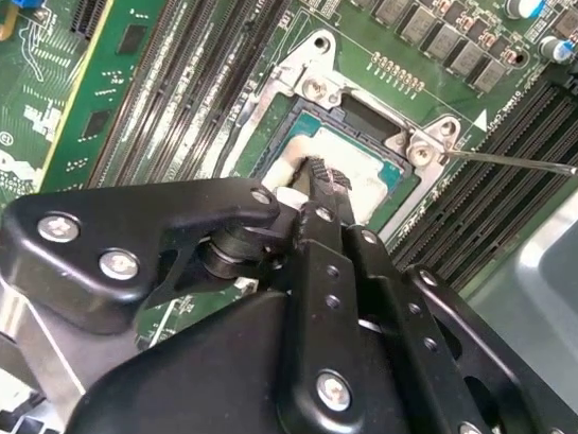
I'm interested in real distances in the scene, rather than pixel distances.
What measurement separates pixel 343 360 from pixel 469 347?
0.163ft

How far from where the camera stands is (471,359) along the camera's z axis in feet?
0.334

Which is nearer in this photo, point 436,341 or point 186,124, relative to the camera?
point 436,341

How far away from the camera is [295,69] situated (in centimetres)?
14.3

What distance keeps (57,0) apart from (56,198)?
3.70 inches

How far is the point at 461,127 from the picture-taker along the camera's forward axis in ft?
0.508

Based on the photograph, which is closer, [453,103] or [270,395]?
[270,395]

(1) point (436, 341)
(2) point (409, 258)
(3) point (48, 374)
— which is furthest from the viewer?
(2) point (409, 258)

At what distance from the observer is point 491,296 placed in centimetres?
18.5

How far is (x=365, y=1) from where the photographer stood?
13.1 centimetres

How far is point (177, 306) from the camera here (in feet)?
0.637

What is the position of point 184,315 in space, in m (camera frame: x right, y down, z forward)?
(-0.049, 0.046, 0.197)

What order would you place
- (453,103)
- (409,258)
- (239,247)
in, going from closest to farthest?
(239,247) < (453,103) < (409,258)

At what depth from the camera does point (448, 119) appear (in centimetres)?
15.2

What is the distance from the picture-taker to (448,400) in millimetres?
71

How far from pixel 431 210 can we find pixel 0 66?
6.56 inches

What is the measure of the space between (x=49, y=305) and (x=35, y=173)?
117 mm

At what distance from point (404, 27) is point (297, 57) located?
0.036 metres

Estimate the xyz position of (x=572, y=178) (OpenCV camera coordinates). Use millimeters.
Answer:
(113, -15, 165)

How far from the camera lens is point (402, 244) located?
178 mm

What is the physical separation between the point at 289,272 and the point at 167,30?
0.302ft

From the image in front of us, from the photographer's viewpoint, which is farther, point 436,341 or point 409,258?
point 409,258

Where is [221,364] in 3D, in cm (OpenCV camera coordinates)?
(-1.0, 2.2, 6.4)
